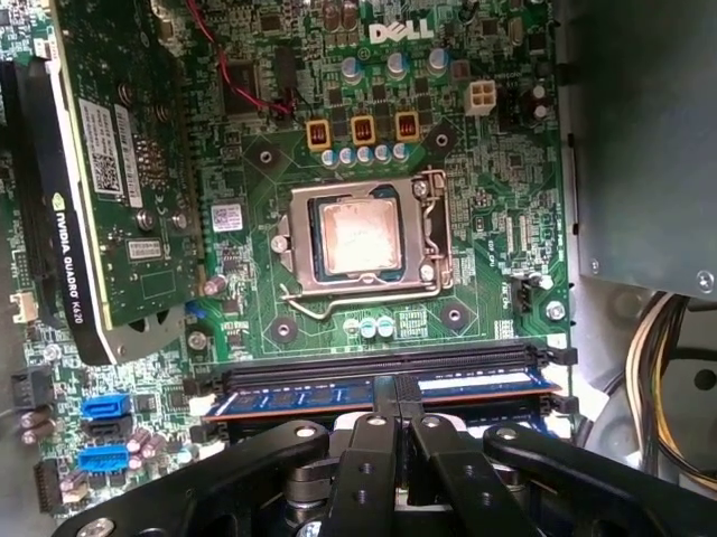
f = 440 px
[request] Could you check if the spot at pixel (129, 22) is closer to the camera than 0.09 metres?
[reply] no
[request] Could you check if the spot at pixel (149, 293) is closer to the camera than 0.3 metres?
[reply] yes
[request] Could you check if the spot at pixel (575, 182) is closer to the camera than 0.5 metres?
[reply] yes
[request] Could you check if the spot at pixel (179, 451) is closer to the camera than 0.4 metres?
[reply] yes
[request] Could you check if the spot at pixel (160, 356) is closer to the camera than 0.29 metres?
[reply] yes
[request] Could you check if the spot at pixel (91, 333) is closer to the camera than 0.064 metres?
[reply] no
